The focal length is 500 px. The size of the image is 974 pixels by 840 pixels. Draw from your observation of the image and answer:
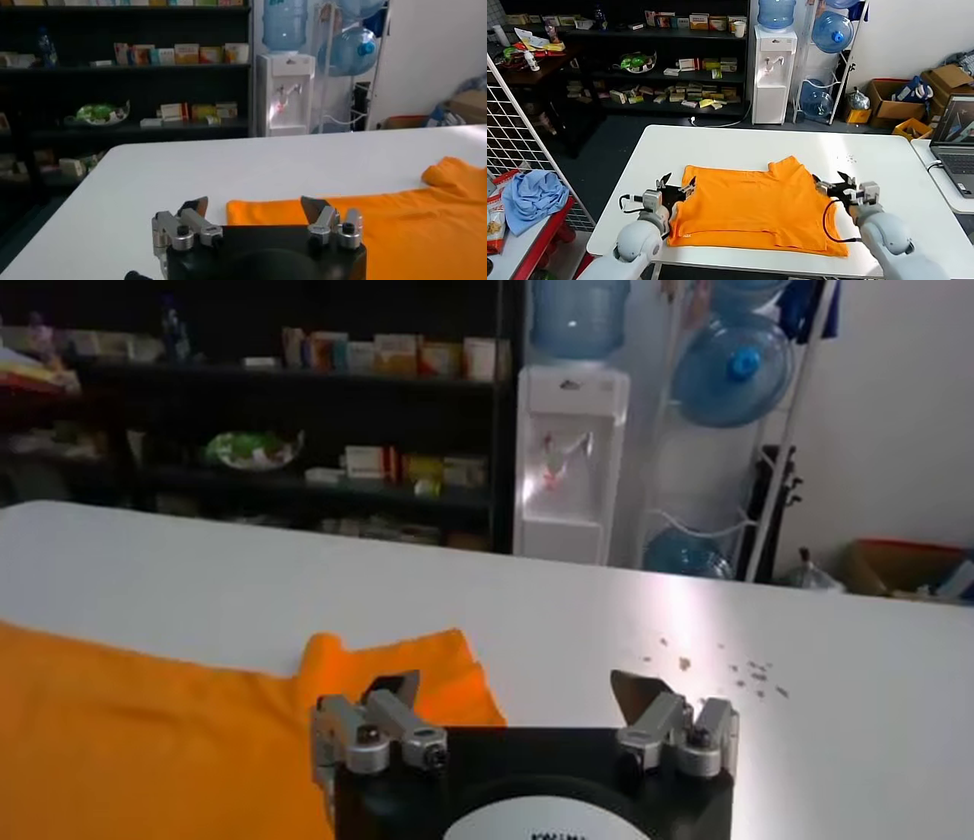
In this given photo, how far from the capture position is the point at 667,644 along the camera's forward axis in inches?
16.50

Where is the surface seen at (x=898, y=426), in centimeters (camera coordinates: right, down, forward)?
(127.2, -42.4, 154.7)

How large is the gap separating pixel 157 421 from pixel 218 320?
0.548 m

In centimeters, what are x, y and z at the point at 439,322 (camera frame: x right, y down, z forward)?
(-18.3, -81.5, 169.4)

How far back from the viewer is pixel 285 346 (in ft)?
5.914

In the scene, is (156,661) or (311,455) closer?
(156,661)

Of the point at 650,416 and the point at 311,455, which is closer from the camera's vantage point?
the point at 650,416

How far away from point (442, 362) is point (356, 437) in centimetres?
48.5

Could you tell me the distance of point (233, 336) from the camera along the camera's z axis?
1.877m

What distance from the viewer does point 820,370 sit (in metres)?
1.526

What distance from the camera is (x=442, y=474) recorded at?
5.880 ft

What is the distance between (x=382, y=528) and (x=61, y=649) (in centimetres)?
154.1

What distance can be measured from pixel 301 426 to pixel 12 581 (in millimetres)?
1582

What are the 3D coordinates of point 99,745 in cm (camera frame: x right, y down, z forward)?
(-25.2, 11.8, 31.6)

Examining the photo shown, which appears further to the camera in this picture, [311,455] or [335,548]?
[311,455]

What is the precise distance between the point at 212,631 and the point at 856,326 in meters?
1.831

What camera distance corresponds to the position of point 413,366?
1666 millimetres

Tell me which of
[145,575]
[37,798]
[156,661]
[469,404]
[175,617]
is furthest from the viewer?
[469,404]

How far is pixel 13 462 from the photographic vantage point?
6.680 ft

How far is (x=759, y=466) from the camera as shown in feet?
5.228

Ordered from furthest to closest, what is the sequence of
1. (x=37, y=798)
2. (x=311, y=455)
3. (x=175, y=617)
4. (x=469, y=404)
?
(x=311, y=455) → (x=469, y=404) → (x=175, y=617) → (x=37, y=798)

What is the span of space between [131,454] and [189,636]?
174.8 centimetres

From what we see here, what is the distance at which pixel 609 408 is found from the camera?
1343 mm
